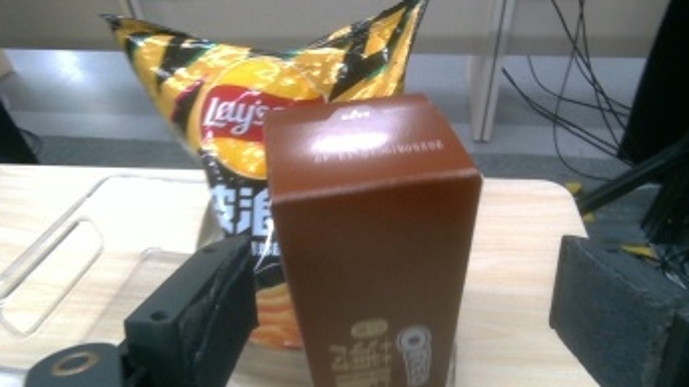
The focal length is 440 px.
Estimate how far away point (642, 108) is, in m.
1.10
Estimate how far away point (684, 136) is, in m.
1.05
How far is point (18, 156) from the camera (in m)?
1.25
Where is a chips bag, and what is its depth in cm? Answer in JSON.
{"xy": [214, 82], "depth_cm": 20.1}
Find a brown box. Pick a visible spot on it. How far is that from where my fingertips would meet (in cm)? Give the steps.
Where the fingertips would meet: at (399, 259), depth ~ 11.2 cm
Brown box: at (376, 178), depth ~ 10.6 cm
Ahead = object depth - fingertip depth = 10.6 - 11.2 = -0.6 cm
Right of the fingertips ~ -0.6 cm
Down from the fingertips ~ -2.0 cm
Total distance = sqrt(ahead**2 + right**2 + down**2) = sqrt((-0.6)**2 + (-0.6)**2 + (-2.0)**2) = 2.2 cm
